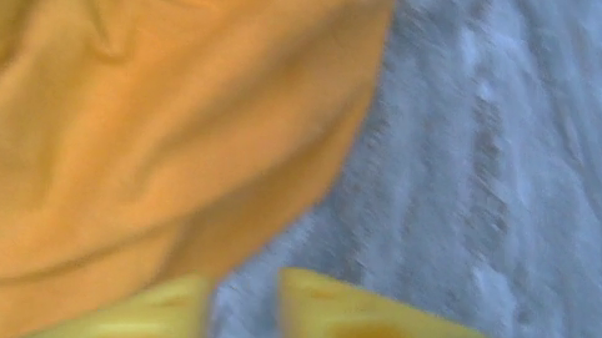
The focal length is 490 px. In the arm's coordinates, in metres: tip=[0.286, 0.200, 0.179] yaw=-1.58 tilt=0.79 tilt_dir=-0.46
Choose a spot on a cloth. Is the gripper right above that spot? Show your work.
Cloth: at (114, 19)
Spot straight below the gripper: (125, 266)
Gap right in the picture: about -0.012 m
Gap up in the picture: about 0.100 m
Picture right, in the arm's axes = (cos(yaw), sin(yaw)) = (cos(-1.58), sin(-1.58)) = (-0.009, -1.000)
Picture up, in the arm's axes = (-sin(yaw), cos(yaw)) = (1.000, -0.009)
Move = gap right * picture right + gap up * picture up = -0.012 * (-0.009, -1.000) + 0.100 * (1.000, -0.009) = (0.100, 0.011) m
New position = tip + move = (0.286, 0.200) + (0.100, 0.011) = (0.386, 0.211) m
Length of the move = sqrt(0.100^2 + 0.011^2) = 0.101 m
Lined up (within 0.02 m)? 0.101 >= 0.02, so no
